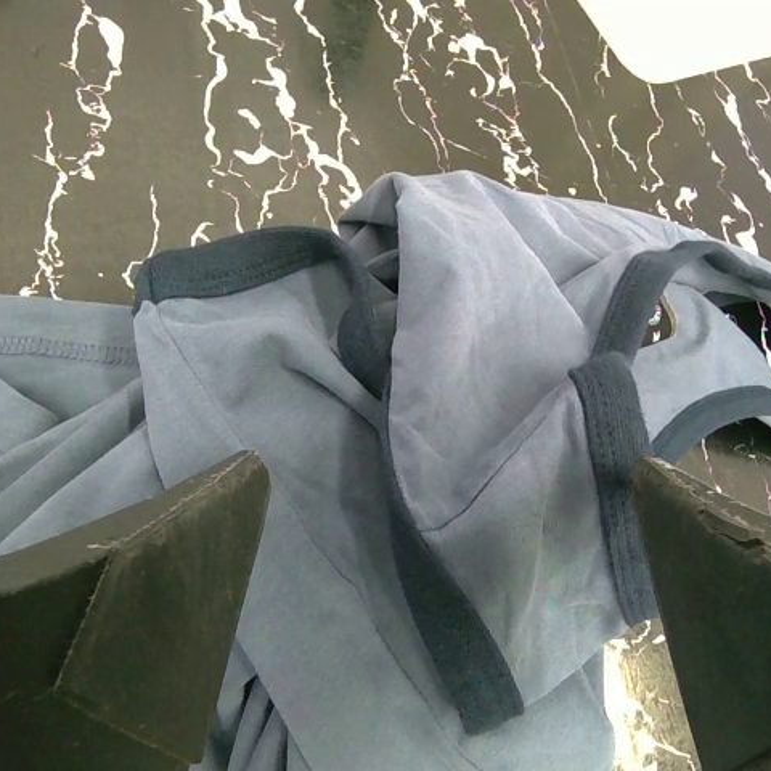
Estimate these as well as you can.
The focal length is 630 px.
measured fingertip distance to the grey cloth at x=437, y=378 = 2.7 cm
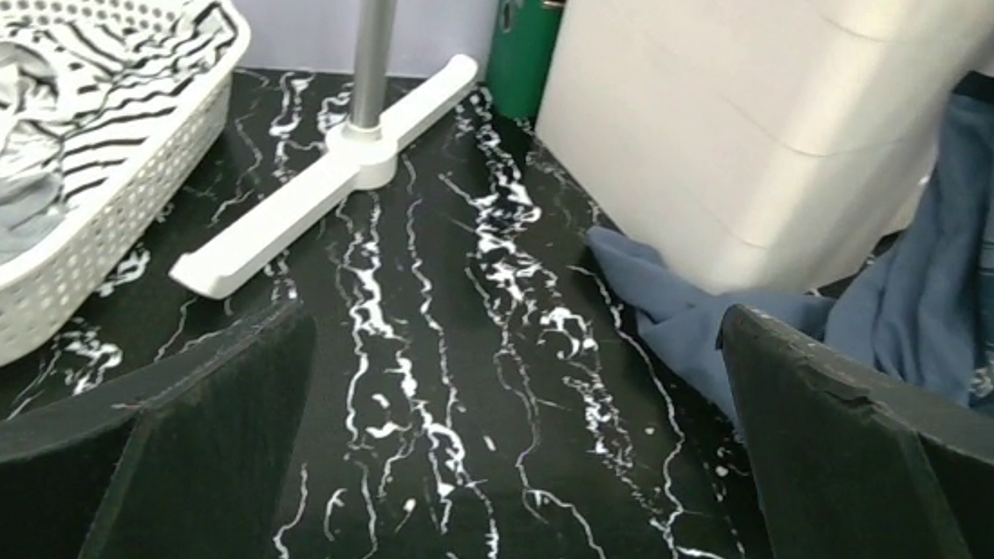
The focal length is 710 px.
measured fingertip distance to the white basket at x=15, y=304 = 32.7 cm
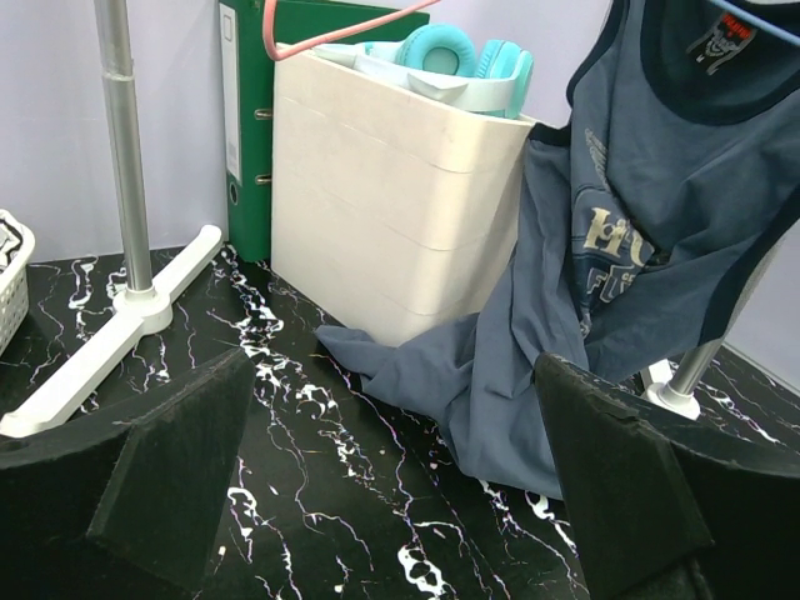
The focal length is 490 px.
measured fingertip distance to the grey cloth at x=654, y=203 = 34.4 cm
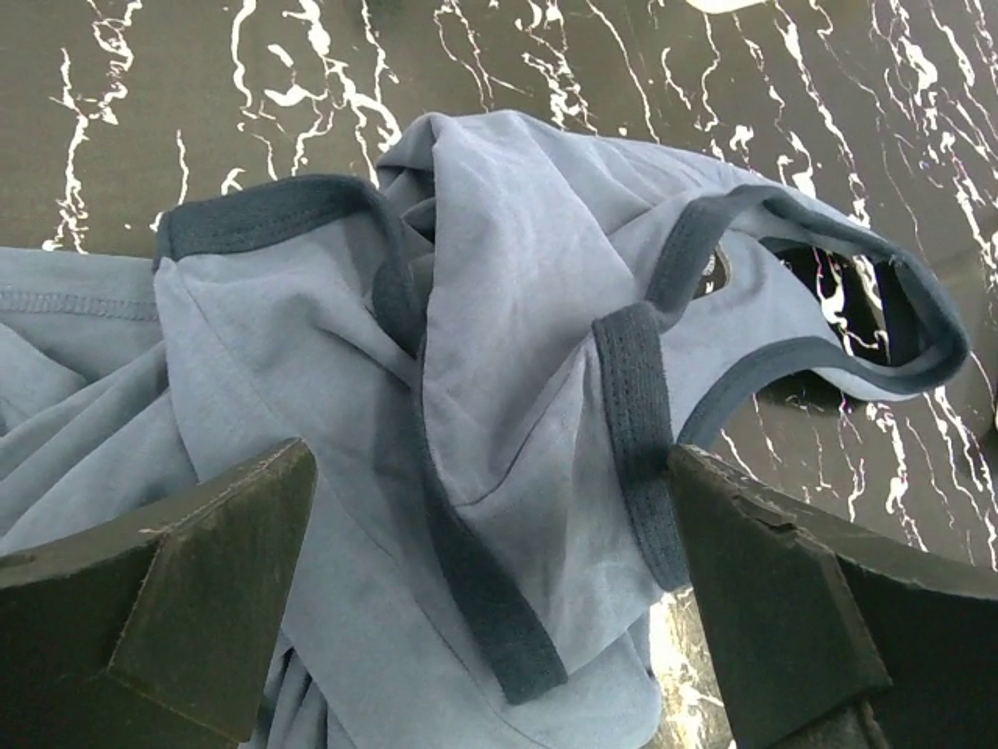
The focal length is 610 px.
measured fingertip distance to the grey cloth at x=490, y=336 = 3.0 cm
